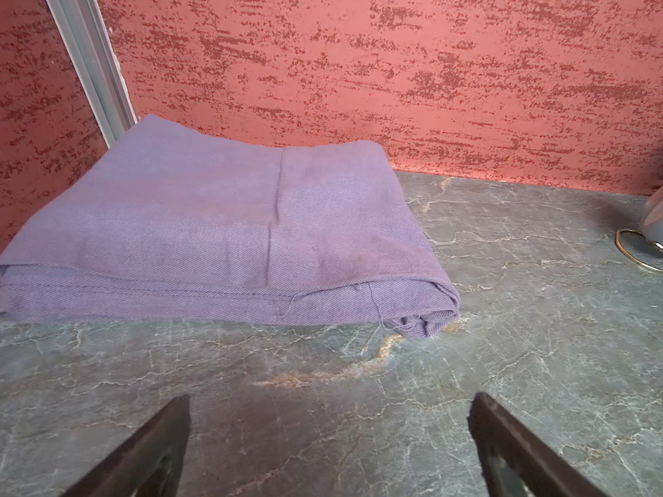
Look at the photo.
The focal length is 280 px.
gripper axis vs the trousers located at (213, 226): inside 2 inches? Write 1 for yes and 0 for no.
0

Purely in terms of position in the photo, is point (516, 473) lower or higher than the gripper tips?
Lower.

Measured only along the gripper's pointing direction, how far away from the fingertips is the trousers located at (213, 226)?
15.1 centimetres.

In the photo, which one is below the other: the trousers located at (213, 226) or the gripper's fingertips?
The gripper's fingertips.

